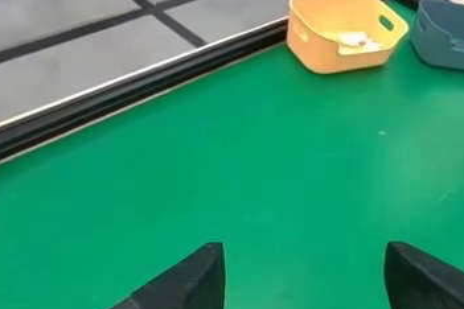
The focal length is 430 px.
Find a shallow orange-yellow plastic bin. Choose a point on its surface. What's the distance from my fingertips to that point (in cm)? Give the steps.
Where the fingertips would meet: at (305, 263), depth: about 11.0 cm
Shallow orange-yellow plastic bin: at (331, 19), depth: about 62.3 cm
Forward = object depth - fingertip depth = 62.3 - 11.0 = 51.3 cm
Right of the fingertips: about 8.5 cm
Down from the fingertips: about -26.6 cm
Total distance = sqrt(forward^2 + right^2 + down^2) = sqrt(51.3^2 + 8.5^2 + (-26.6)^2) = 58.4 cm
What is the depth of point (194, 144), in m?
0.45
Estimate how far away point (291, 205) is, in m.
0.42
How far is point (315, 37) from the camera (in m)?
0.54
